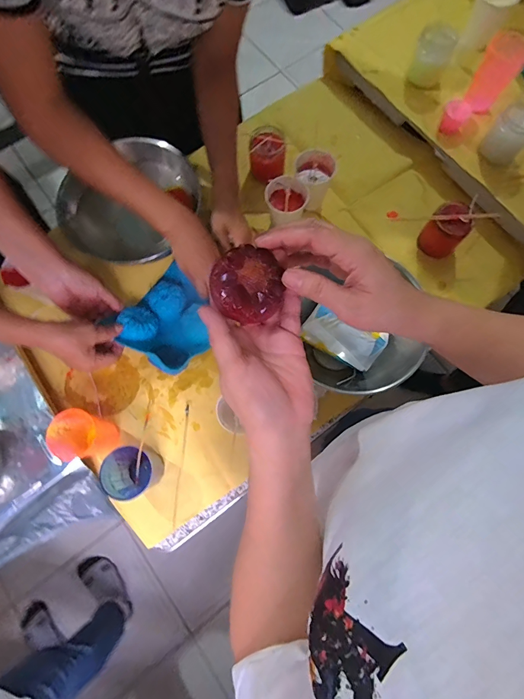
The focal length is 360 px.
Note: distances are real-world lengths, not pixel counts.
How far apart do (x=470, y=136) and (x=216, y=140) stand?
1.577 feet

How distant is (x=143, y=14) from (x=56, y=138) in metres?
0.203

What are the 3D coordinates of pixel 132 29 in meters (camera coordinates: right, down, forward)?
(-0.172, -0.424, 0.483)

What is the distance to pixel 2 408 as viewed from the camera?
1.866ft

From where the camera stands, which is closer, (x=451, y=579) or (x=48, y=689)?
(x=451, y=579)

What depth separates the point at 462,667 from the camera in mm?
153

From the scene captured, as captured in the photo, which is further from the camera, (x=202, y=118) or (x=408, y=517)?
(x=202, y=118)

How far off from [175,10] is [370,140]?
17.29 inches

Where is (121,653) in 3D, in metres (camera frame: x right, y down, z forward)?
(-0.396, 0.854, 1.023)

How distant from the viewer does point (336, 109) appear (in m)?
0.774

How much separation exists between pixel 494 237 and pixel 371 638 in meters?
0.723

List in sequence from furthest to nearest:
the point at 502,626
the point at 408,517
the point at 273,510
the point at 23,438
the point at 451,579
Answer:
the point at 23,438
the point at 273,510
the point at 408,517
the point at 451,579
the point at 502,626

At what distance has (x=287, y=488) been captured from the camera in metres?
0.295

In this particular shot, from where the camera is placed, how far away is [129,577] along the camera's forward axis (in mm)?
1127

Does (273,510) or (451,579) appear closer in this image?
(451,579)

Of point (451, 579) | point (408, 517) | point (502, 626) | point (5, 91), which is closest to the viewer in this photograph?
point (502, 626)

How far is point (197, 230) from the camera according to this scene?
0.557m

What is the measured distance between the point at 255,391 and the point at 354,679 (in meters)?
0.169

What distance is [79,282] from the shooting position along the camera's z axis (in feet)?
1.804

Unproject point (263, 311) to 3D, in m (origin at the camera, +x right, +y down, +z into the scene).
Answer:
(0.001, -0.031, 0.299)

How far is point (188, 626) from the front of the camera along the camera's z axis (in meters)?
1.112

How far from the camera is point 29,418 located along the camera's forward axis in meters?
0.564

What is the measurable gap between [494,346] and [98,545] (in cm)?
127.0
